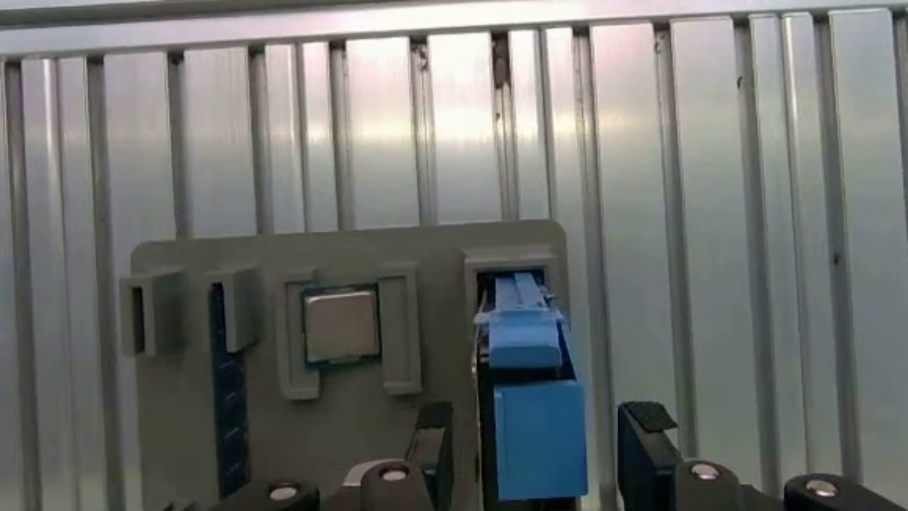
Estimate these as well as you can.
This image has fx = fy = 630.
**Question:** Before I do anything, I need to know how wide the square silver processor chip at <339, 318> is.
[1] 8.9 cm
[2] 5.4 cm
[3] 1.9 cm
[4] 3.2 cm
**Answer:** [4]

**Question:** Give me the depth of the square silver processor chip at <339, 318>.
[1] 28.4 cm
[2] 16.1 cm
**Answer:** [1]

